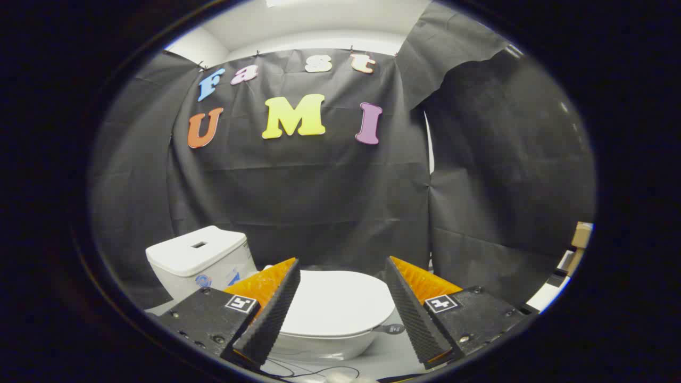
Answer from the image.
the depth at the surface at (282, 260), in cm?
108.0 centimetres.
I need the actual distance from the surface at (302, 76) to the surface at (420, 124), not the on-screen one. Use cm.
91.4 centimetres.
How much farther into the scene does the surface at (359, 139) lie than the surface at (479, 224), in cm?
43.9 centimetres.
